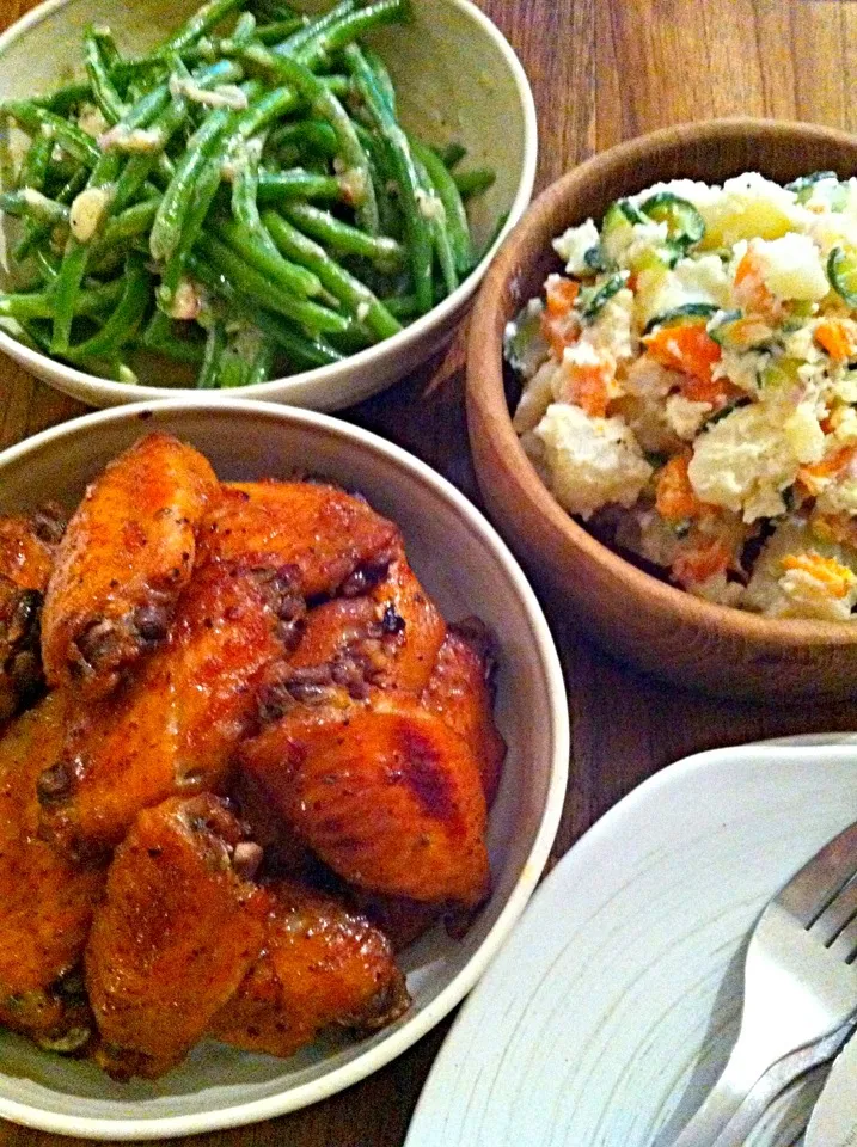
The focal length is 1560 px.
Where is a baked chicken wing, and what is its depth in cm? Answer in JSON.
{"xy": [167, 712], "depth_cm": 40.6}
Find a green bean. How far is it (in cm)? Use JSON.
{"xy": [401, 173], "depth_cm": 53.3}
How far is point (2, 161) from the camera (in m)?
0.560
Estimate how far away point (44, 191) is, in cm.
54.9
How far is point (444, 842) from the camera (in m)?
0.408
